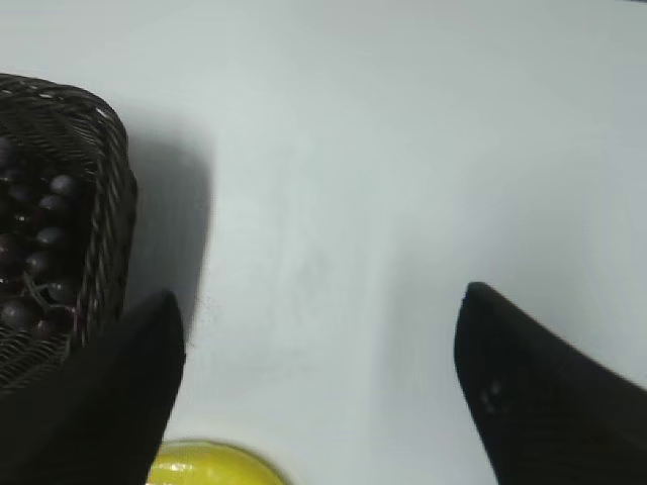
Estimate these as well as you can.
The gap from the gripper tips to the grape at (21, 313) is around twenty-eight centimetres.
